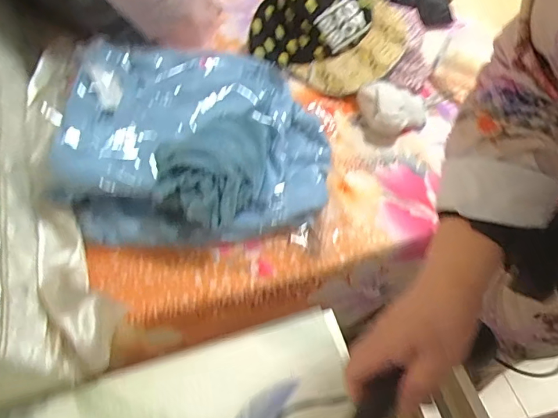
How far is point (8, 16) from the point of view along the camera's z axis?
2.400 feet

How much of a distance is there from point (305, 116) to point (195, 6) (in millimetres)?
268

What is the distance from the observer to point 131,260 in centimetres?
55.4

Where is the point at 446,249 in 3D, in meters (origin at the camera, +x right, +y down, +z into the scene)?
(0.125, 0.030, 0.337)

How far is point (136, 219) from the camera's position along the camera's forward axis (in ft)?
1.812

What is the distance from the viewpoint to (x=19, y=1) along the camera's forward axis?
70.7 cm

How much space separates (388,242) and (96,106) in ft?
1.383

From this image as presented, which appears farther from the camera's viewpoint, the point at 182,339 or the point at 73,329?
the point at 182,339

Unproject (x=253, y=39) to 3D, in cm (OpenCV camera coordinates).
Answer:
(-4.3, -28.1, 75.1)

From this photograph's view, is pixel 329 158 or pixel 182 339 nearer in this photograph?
pixel 182 339

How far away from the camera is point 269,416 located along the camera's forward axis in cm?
50.7

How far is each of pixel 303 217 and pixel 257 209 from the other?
6.2 centimetres

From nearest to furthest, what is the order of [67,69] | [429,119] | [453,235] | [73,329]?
[453,235] < [73,329] < [67,69] < [429,119]

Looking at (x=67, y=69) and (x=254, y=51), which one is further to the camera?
(x=254, y=51)

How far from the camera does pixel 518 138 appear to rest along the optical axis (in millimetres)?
319

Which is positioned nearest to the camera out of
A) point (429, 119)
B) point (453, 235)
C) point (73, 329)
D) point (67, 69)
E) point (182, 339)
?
point (453, 235)

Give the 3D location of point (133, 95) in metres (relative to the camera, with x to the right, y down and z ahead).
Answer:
(-0.195, -0.152, 0.607)

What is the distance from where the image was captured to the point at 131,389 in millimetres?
511

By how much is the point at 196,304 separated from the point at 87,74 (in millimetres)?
346

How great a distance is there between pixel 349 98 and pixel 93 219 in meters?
0.426

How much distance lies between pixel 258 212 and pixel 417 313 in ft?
0.918

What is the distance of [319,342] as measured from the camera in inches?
22.01

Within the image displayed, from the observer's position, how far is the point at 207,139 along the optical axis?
547mm
